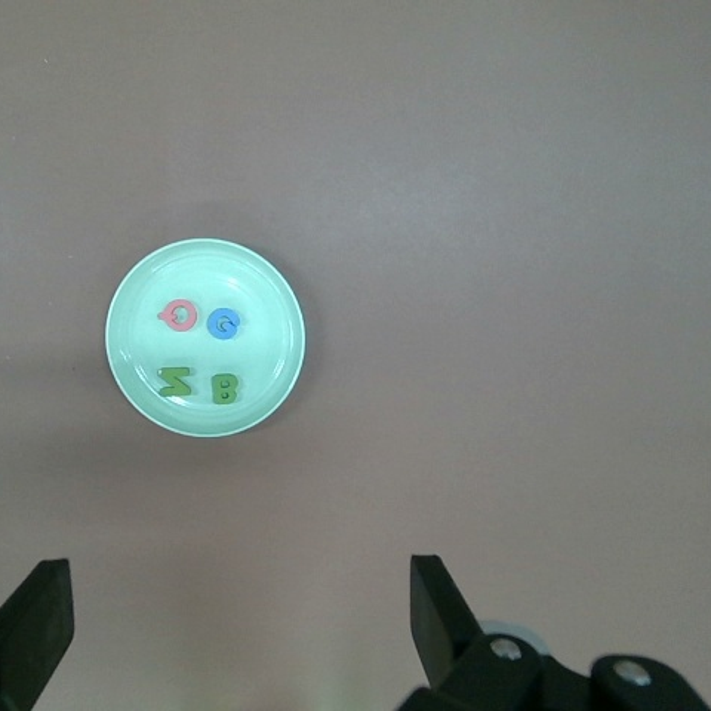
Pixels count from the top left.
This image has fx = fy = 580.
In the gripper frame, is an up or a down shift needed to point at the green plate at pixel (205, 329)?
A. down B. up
B. up
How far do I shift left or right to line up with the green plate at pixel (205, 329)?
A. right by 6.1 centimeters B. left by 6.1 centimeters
B. left by 6.1 centimeters
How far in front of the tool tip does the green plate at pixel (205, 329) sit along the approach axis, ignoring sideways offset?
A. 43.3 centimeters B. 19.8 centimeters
A. 43.3 centimeters
